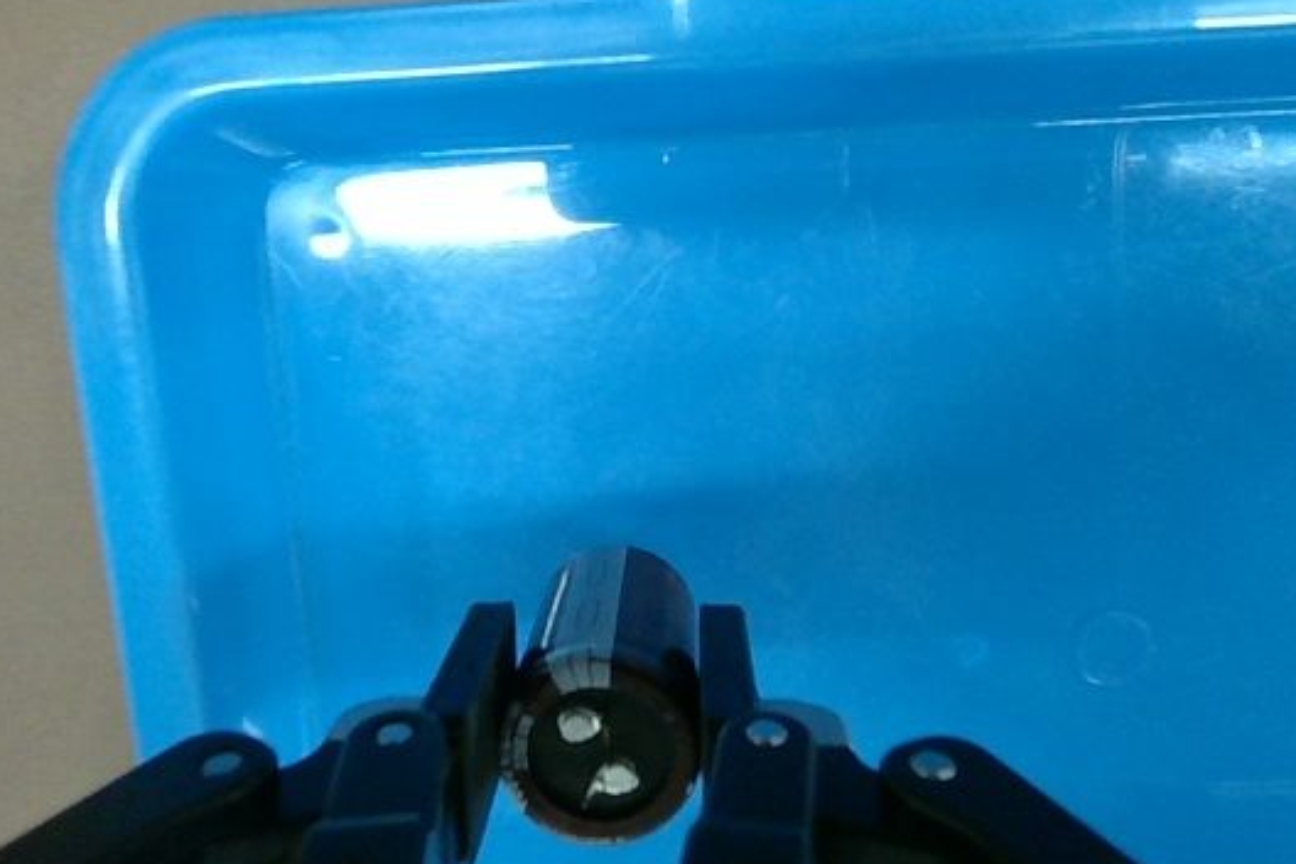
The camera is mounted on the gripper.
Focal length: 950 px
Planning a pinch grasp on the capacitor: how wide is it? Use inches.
1.0 in.
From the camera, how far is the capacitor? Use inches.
5.2 in.
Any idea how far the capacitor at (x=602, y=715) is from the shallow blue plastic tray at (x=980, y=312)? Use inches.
4.2 in.
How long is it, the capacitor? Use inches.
1.9 in.
